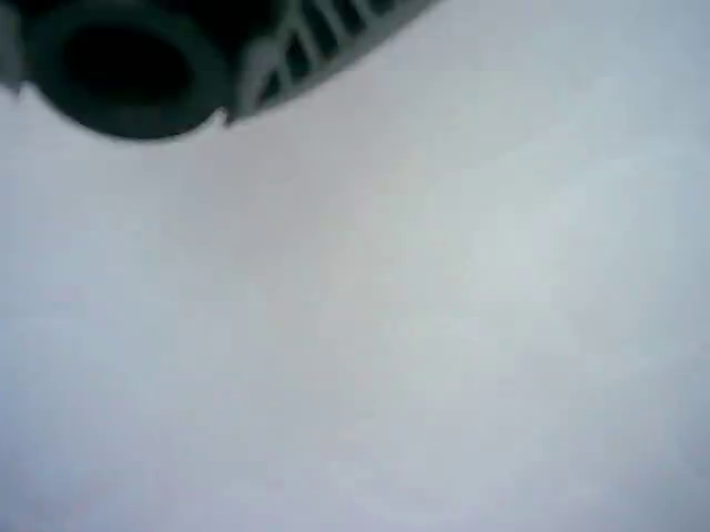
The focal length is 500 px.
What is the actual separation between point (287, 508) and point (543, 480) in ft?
0.385

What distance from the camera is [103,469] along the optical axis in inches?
8.98

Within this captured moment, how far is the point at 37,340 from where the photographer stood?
0.256 meters

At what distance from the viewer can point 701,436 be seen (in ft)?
0.813

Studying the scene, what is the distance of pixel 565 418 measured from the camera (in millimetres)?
248

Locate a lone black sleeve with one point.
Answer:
(128, 72)

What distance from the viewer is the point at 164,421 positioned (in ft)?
0.787

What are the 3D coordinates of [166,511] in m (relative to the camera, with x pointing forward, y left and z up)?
(0.220, 0.079, -0.110)

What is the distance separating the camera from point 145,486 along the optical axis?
225 millimetres

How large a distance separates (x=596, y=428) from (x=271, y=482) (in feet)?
0.518

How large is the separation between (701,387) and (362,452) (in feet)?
0.587

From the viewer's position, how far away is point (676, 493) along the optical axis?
23.3cm

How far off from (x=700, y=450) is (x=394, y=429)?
0.150m

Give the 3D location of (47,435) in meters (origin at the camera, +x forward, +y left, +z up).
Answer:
(0.234, 0.140, -0.082)

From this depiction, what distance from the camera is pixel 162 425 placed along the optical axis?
0.239 metres
